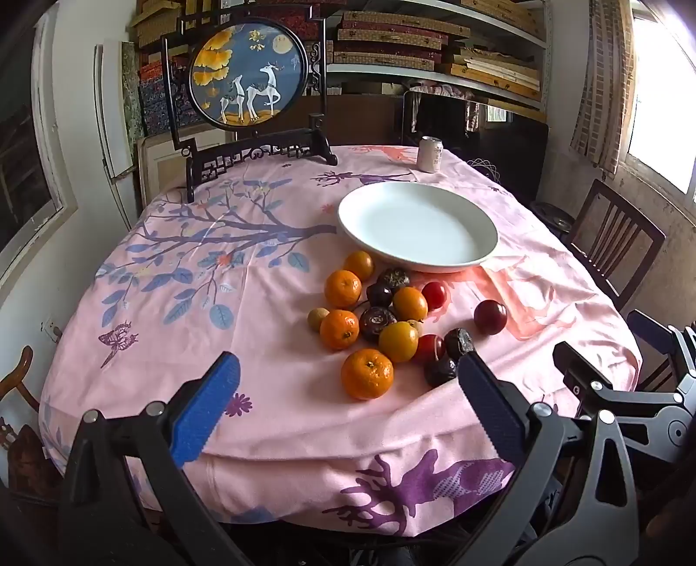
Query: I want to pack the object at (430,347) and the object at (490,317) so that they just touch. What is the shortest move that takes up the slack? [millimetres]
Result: 58
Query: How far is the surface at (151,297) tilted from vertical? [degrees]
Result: 90
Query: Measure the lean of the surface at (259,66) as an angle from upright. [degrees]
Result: 3
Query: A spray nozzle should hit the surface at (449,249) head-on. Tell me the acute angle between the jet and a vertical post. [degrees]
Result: 1
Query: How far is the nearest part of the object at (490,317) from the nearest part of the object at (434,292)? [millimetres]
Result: 36
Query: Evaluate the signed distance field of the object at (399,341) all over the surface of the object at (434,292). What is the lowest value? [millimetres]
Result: 64
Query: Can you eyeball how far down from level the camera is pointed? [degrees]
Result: 44
